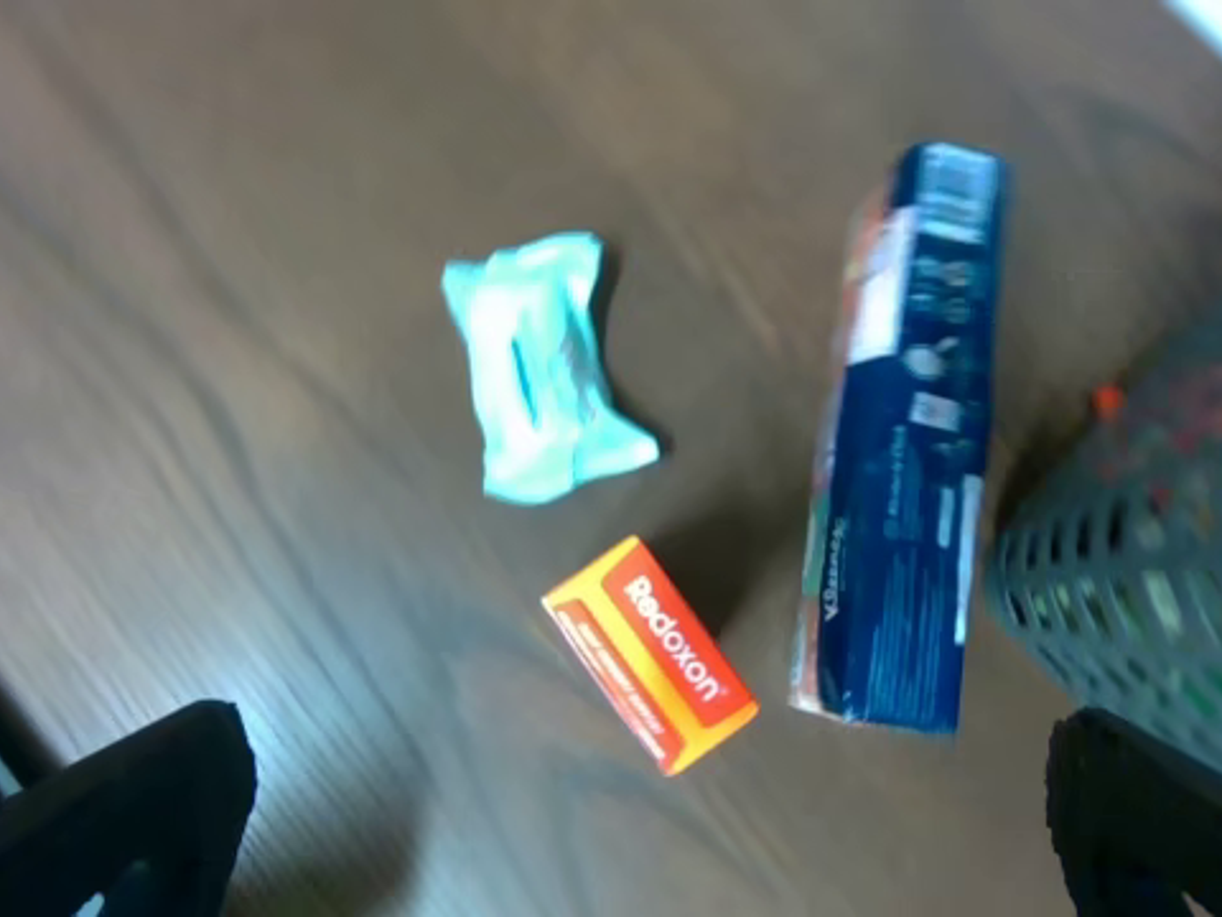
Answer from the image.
[request] In photo terms, if a rope tied to the long blue box located at (907, 447) is pulled leftwards, does the long blue box located at (907, 447) move away from the centre or toward the centre?
A: away from the centre
B: toward the centre
[reply] B
[request] Would recording the width of the orange box located at (653, 655) in place of the width of the long blue box located at (907, 447) overestimate or underestimate the true width of the long blue box located at (907, 447)?
A: overestimate
B: underestimate
[reply] B
[request] Is this statement true or false: the orange box located at (653, 655) is smaller than the long blue box located at (907, 447) in real life?
A: false
B: true
[reply] B
[request] Taking max over x of the image's centre point and the long blue box located at (907, 447), which would be picked, the centre or the object?
A: the centre
B: the object
[reply] B
